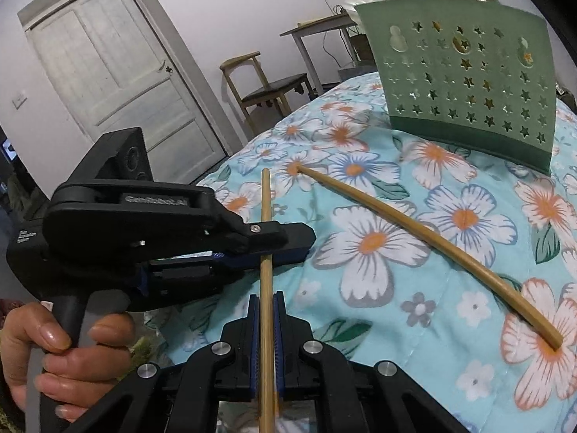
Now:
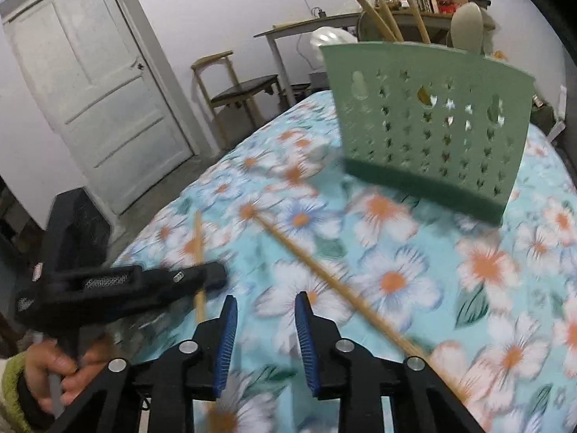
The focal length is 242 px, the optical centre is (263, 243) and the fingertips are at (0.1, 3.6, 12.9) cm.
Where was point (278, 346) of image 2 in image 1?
[346, 296]
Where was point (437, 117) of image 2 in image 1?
[474, 63]
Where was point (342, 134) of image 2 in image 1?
[386, 90]
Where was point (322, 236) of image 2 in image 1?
[380, 182]
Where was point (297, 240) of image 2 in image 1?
[355, 186]
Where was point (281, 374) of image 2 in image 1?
[352, 329]
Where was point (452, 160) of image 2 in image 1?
[495, 107]
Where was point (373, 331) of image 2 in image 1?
[455, 269]
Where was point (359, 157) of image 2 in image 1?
[406, 113]
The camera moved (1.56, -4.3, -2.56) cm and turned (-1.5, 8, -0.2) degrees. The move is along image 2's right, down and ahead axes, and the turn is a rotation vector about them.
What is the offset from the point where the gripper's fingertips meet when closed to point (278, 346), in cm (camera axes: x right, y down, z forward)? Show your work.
Same point in image 1: (346, 296)
Lens distortion: too large to triangulate
Depth by eye ≈ 14.3 cm
Right of the camera ≈ 0.9 cm
Down from the camera ≈ 6.5 cm
From the fingertips = (right, down, depth) - fingertips = (0.9, 6.5, 14.3) - (0.1, 3.6, 12.9) = (0.8, 2.9, 1.4) cm
Between the fingers? no
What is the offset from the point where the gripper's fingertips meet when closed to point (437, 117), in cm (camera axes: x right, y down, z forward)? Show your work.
Same point in image 1: (474, 63)
Lens distortion: too large to triangulate
Depth by eye ≈ 13.1 cm
Right of the camera ≈ 13.4 cm
Down from the camera ≈ -9.8 cm
From the fingertips = (right, down, depth) - fingertips = (13.4, -9.8, 13.1) - (0.1, 3.6, 12.9) = (13.3, -13.4, 0.2) cm
Between the fingers? no
